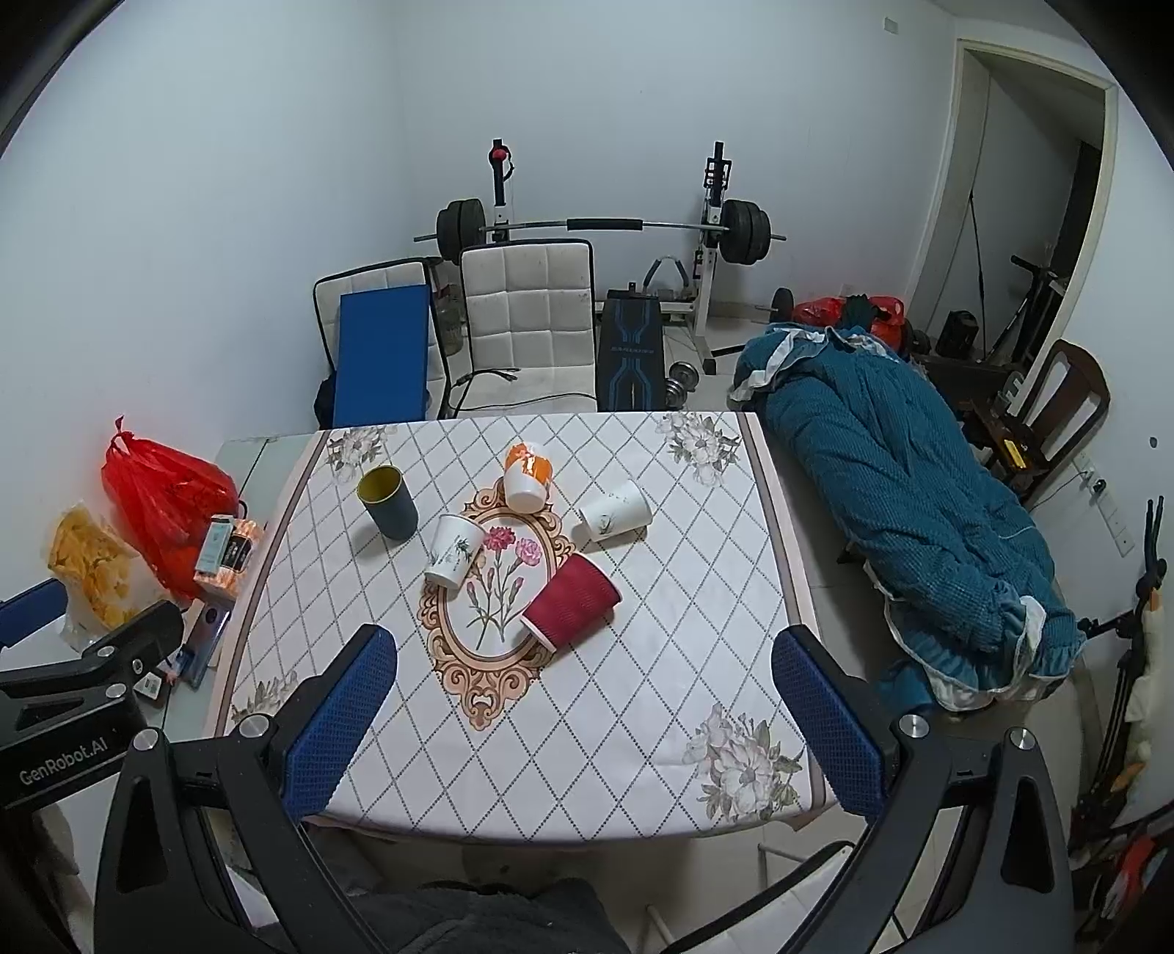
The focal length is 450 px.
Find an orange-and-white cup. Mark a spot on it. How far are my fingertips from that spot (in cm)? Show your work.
Where the fingertips would meet: at (586, 623), depth ≈ 12.9 cm
Orange-and-white cup: at (527, 465), depth ≈ 66.2 cm
Forward = object depth - fingertip depth = 66.2 - 12.9 = 53.3 cm
Right of the fingertips ≈ -8.2 cm
Down from the fingertips ≈ -8.5 cm
Straight-line distance = sqrt(forward^2 + right^2 + down^2) = sqrt(53.3^2 + (-8.2)^2 + (-8.5)^2) = 54.6 cm
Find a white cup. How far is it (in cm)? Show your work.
Location: (458, 538)
Edge pixels: (442, 585), (465, 518)
Size in pixels = sqrt((465 - 442)^2 + (585 - 518)^2) = 71 px
True size ≈ 9.7 cm
Distance = focal length * true size / size in pixels = 450 * 9.7 / 71 = 61.5 cm
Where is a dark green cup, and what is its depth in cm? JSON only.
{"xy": [385, 494], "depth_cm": 63.3}
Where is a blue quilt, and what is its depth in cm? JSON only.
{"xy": [960, 561], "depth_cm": 89.3}
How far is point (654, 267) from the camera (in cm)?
215.3
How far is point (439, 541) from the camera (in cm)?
59.3
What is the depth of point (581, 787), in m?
0.445
